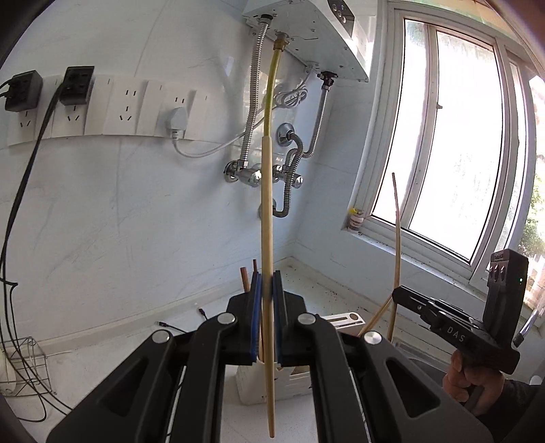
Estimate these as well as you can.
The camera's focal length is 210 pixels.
### The white utensil holder near (x=252, y=385) — depth? Report lengths in m.
0.250 meters

### Can you tell how far the pale chopstick near (x=267, y=211) is from the camera? Report lengths in m.
0.135 meters

### For pixel (x=166, y=386) and pixel (x=251, y=336), which is farther from the camera?
pixel (x=251, y=336)

### Check: pixel (x=199, y=111) nearer than 0.6 meters to camera?
yep

### How far into the scene is pixel (x=175, y=116), counting from the camera? Report lengths in m.
0.263 meters

### Say whether pixel (x=323, y=330) is located less than 0.041 meters from the camera that shot this.
nope

### How far is pixel (x=166, y=386) located from the white utensil holder near (x=252, y=385)? Report lengths in m.
0.271 meters

